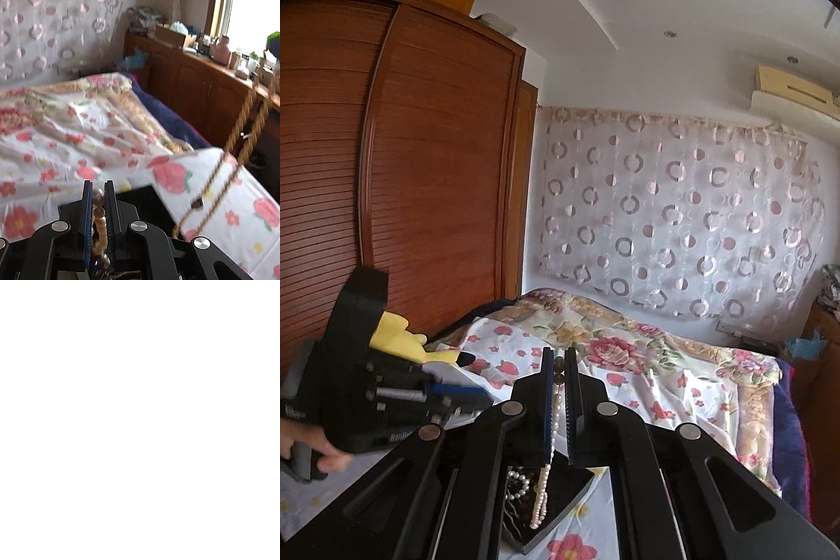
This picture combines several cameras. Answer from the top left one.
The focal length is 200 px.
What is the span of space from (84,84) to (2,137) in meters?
0.640

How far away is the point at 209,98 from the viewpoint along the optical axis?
1.457 meters

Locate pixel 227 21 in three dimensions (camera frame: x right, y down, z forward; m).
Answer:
(0.924, -1.119, 1.609)

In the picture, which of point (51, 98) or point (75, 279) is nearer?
point (75, 279)

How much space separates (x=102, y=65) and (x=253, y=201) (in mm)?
1991

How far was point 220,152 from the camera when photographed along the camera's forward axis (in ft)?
1.547

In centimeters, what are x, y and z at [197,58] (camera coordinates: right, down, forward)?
(48.1, -63.6, 147.8)

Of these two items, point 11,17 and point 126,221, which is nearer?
point 126,221

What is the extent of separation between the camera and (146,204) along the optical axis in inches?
10.41

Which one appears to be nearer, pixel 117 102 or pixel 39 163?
pixel 39 163

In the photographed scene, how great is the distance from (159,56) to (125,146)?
4.111 ft

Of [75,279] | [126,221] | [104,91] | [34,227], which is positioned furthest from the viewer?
[104,91]

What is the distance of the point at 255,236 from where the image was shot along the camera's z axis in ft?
0.960

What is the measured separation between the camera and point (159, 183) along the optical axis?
13.91 inches

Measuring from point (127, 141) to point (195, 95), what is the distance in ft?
3.148

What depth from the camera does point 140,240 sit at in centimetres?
7.5

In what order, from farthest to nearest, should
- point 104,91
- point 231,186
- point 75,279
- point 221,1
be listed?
point 221,1
point 104,91
point 231,186
point 75,279

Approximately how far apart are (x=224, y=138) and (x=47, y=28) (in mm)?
1759

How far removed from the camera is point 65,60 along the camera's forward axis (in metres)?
1.786

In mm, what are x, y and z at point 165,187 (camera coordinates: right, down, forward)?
(46, 83, 348)

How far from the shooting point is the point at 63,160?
0.690 m

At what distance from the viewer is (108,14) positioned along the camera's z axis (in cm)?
172.2

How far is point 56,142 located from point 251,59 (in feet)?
5.087
